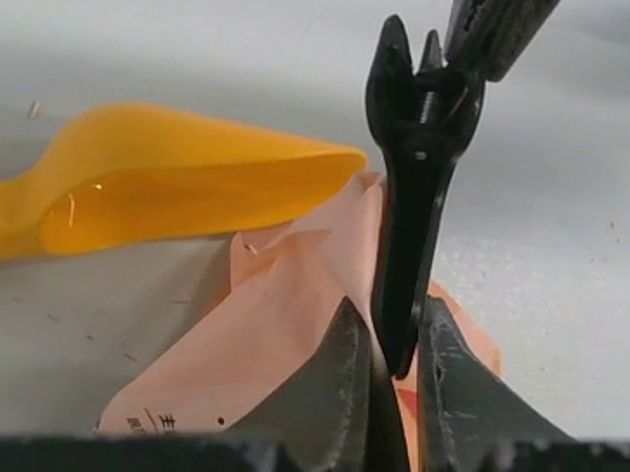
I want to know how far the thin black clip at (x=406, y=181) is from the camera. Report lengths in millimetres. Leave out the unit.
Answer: 134
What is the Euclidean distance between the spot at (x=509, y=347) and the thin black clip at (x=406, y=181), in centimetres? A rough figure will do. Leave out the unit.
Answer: 20
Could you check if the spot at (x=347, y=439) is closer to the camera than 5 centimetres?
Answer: no
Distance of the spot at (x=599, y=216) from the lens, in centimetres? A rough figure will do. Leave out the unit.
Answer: 35
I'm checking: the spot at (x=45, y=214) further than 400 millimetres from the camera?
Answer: no
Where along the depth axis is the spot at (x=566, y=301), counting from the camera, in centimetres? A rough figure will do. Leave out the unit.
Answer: 33
